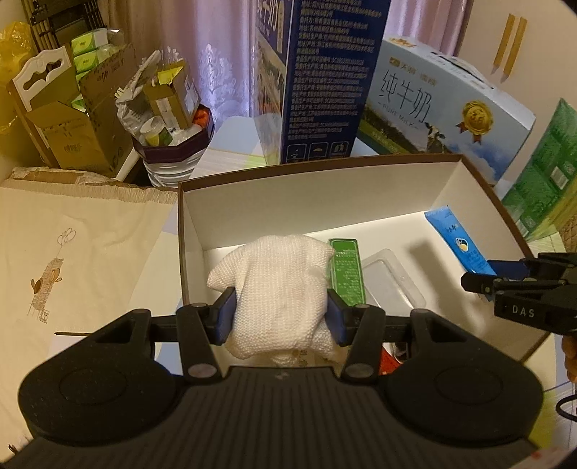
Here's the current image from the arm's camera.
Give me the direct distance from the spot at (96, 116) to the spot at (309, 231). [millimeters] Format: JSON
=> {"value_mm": 786}
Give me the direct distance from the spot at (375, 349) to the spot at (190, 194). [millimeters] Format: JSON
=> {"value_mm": 200}
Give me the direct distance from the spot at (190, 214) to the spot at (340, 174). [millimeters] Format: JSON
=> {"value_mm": 142}
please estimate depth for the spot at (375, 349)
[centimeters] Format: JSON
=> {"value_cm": 7.4}
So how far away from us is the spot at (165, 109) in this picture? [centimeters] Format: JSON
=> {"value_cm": 67.5}
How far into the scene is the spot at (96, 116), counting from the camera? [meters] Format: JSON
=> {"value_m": 0.596}
